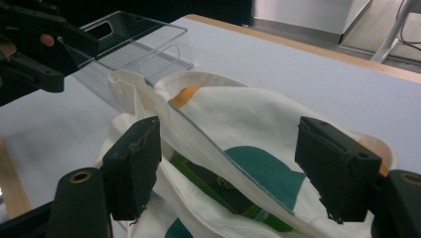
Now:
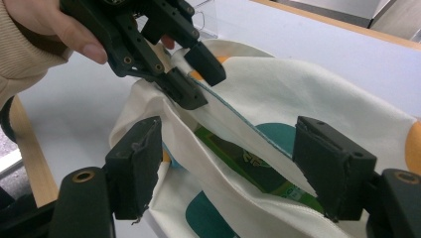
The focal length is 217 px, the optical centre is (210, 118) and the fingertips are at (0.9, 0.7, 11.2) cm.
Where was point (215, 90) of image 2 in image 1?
[189, 116]
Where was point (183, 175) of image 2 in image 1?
[161, 201]
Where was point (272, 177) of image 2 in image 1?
[242, 199]
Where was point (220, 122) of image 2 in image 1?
[193, 147]
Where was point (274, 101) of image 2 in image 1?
[242, 126]
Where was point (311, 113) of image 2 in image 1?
[275, 135]
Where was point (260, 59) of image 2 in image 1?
[228, 88]
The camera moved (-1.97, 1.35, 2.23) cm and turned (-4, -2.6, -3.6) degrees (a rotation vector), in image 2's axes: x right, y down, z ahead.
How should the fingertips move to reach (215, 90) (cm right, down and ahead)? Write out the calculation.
In image 1: (189, 116)
Lens distortion: small
Without the rotation = (189, 116) rotated by (4, 2.6, 3.6) degrees = (199, 100)
Parallax in x = 199 - 215 = -16 px
Pixels from centre = 199 - 210 = -11 px
Depth = (focal length · move right - pixels from centre · move ahead) / parallax = (217 · (-1.97) - (-11) · 2.23) / (-16) = (-427.49 - (-24.53)) / (-16) = -402.96 / (-16) = 25.2 cm
Right of the camera = (x - centre x) · depth / focal length = (215 - 210) · 25.2 / 217 = 0.6 cm
Down from the camera = (y - centre y) · depth / focal length = (90 - 118) · 25.2 / 217 = -3.3 cm
From the fingertips = (right, down, depth) - fingertips = (0.6, -3.3, 25.2) - (0.9, 0.7, 11.2) = (-0.3, -4.0, 14.0) cm
Is that point where the fingertips would close? no
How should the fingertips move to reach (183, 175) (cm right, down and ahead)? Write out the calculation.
In image 1: (161, 201)
Lens distortion: small
Without the rotation = (161, 201) rotated by (4, 2.6, 3.6) degrees = (168, 181)
Parallax in x = 168 - 183 = -15 px
Pixels from centre = 168 - 210 = -42 px
Depth = (focal length · move right - pixels from centre · move ahead) / parallax = (217 · (-1.97) - (-42) · 2.23) / (-15) = (-427.49 - (-93.66)) / (-15) = -333.83 / (-15) = 22.3 cm
Right of the camera = (x - centre x) · depth / focal length = (183 - 210) · 22.3 / 217 = -2.8 cm
Down from the camera = (y - centre y) · depth / focal length = (175 - 118) · 22.3 / 217 = 5.9 cm
From the fingertips = (right, down, depth) - fingertips = (-2.8, 5.9, 22.3) - (0.9, 0.7, 11.2) = (-3.7, 5.2, 11.1) cm
Is that point where the fingertips would close? no
